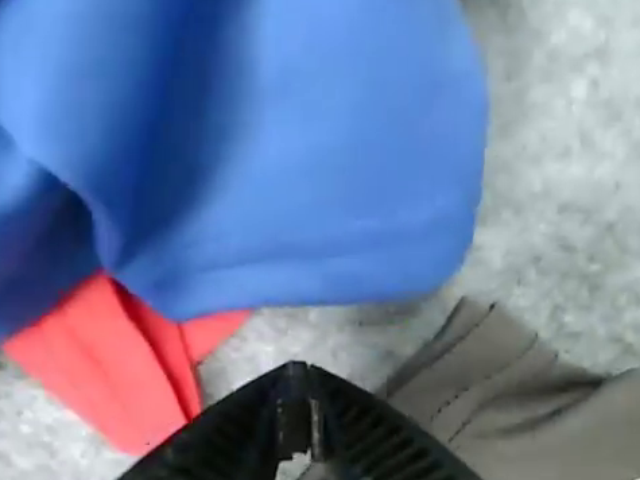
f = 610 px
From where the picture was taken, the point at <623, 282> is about 14 centimeters away.
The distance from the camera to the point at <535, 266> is 14 centimeters.
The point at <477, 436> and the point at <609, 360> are 4 centimeters apart.
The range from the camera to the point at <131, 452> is 14 centimeters.
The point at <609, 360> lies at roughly 14 centimeters from the camera.
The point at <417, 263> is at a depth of 11 centimeters.
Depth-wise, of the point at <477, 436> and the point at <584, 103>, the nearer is the point at <584, 103>.
